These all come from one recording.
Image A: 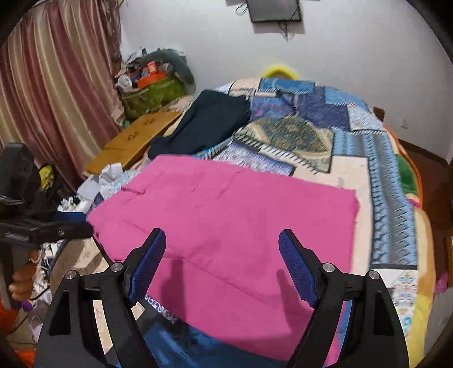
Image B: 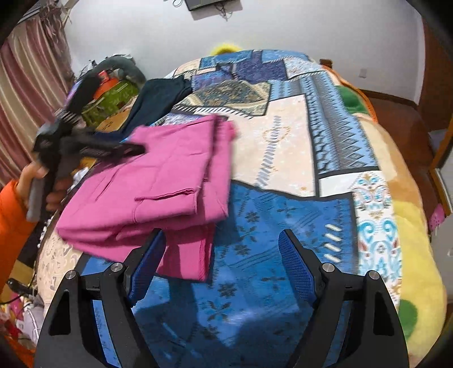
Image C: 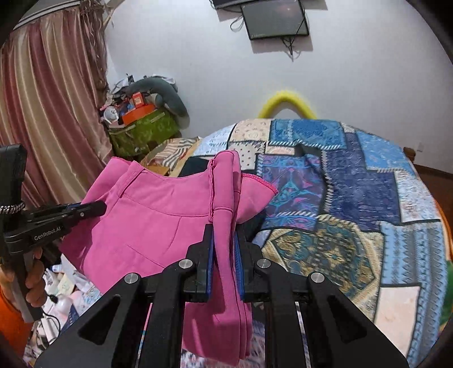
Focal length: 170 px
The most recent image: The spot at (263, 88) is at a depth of 1076 mm.
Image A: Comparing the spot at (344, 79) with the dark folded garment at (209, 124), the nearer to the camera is the dark folded garment at (209, 124).
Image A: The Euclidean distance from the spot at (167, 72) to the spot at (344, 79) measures 1571 mm.
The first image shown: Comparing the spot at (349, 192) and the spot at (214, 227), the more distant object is the spot at (349, 192).
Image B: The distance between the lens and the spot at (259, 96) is 405 mm.
